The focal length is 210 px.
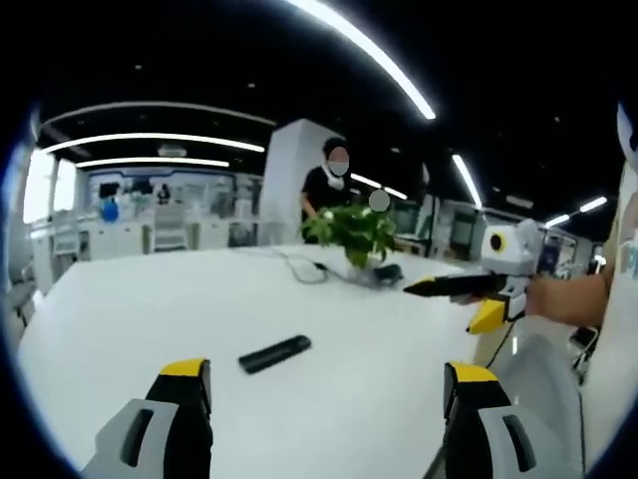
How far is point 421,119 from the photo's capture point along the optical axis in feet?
8.698

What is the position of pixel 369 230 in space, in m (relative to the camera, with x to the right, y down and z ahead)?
(0.144, -0.097, 0.752)

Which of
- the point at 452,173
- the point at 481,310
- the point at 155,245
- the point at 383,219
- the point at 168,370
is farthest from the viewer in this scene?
the point at 452,173

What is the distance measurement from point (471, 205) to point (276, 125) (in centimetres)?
395.5

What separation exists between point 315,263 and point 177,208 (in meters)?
2.186

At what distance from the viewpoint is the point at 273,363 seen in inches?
13.00

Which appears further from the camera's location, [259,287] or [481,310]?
[259,287]

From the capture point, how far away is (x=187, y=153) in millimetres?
3195

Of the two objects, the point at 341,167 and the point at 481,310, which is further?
the point at 341,167

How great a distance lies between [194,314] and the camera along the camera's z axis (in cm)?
42.4

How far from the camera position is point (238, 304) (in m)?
0.520

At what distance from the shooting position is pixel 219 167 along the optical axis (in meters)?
3.615

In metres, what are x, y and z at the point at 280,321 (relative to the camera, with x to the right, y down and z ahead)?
(-0.118, 0.156, 0.482)

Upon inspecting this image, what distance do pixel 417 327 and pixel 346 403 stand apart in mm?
334

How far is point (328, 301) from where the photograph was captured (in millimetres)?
632

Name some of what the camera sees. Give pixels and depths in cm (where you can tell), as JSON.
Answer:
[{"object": "slim black remote control", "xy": [275, 353], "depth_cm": 34.7}, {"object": "cable", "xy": [299, 267]}, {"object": "white table", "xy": [150, 299]}, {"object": "potted green plant", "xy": [351, 232], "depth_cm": 76.3}, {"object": "person", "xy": [327, 185], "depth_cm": 159.1}]

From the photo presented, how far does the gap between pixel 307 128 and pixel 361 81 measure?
44.33 inches

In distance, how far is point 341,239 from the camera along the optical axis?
0.789m
